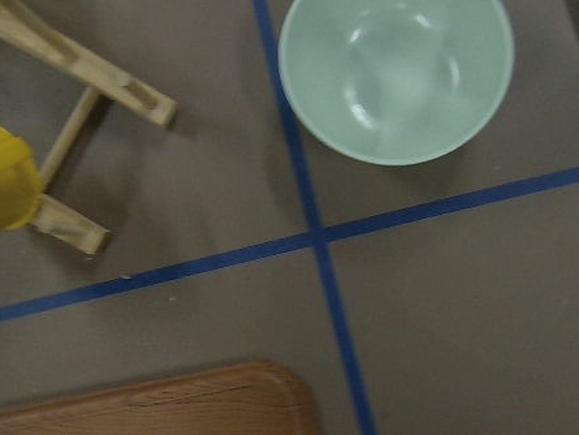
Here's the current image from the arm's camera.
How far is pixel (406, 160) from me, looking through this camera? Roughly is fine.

35 cm

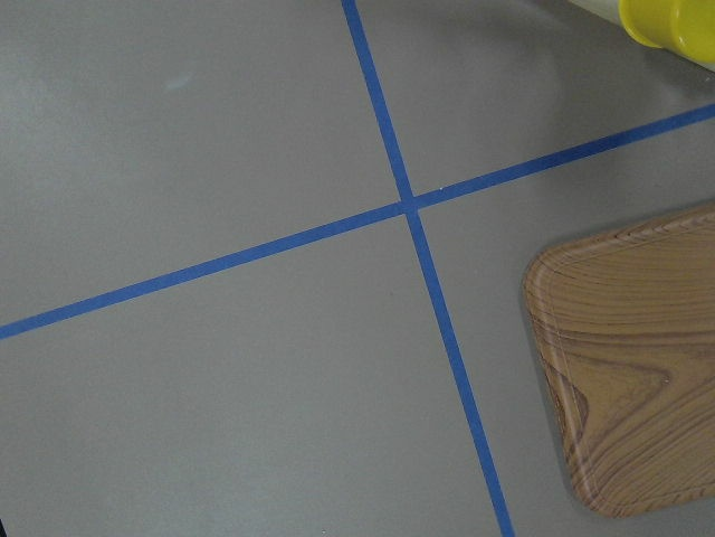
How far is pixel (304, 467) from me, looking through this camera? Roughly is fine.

42 cm

